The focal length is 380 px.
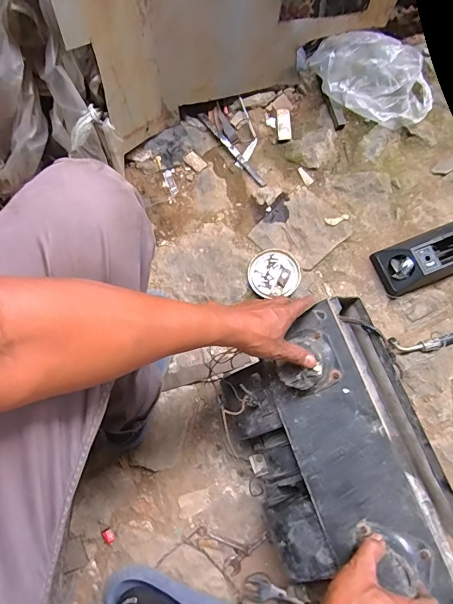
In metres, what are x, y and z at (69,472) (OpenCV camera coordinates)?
(-0.143, 0.156, 0.348)

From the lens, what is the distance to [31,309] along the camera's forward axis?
0.839 feet

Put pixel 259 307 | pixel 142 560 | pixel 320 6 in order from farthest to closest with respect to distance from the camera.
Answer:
pixel 320 6
pixel 142 560
pixel 259 307

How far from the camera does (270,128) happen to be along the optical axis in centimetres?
86.7

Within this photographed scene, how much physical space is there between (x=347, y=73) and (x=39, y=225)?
78.5 cm

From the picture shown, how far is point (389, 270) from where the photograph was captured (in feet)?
2.571

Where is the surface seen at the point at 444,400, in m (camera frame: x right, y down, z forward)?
(0.430, 0.195, 0.754)

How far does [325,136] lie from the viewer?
2.793ft

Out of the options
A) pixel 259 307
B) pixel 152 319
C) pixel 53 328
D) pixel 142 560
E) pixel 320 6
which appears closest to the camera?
pixel 53 328

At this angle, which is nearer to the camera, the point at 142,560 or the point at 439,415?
the point at 142,560

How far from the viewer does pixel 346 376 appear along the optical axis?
0.514 meters

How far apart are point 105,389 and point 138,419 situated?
0.250 meters

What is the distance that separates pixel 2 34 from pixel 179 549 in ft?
2.869

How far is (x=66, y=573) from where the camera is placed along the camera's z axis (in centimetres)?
66.0

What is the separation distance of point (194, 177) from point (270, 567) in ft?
2.548

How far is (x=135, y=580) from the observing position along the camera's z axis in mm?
620

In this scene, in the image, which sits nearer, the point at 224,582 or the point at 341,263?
the point at 224,582

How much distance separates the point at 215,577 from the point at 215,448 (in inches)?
8.60

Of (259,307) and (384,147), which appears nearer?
(259,307)

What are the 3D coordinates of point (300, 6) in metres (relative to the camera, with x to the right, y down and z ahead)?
(0.158, -0.628, 0.809)

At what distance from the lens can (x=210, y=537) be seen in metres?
0.699

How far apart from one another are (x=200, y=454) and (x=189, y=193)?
0.534m

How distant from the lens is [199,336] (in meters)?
0.374
